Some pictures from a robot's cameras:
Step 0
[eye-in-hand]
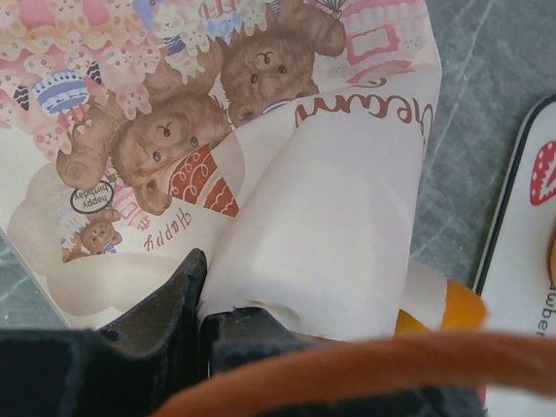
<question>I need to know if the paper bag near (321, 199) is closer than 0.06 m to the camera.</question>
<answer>No</answer>
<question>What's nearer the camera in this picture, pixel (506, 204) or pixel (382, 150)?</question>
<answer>pixel (382, 150)</answer>
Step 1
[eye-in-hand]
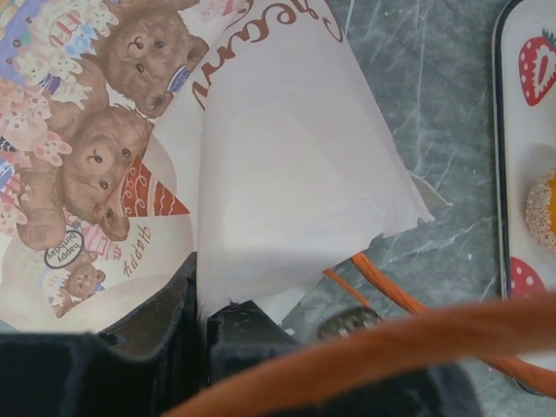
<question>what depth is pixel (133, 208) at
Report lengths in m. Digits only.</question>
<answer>0.272</answer>
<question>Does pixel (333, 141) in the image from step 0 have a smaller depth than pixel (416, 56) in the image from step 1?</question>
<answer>Yes</answer>
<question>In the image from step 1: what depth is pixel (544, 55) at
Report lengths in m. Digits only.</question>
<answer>0.403</answer>
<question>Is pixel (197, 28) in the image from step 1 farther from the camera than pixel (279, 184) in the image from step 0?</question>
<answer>Yes</answer>
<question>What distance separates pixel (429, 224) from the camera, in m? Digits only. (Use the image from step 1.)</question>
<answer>0.378</answer>
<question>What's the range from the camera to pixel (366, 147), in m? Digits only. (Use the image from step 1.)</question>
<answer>0.155</answer>
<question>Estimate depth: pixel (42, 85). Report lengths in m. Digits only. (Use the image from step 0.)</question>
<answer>0.240</answer>
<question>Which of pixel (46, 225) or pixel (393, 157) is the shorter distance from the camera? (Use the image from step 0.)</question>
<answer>pixel (393, 157)</answer>
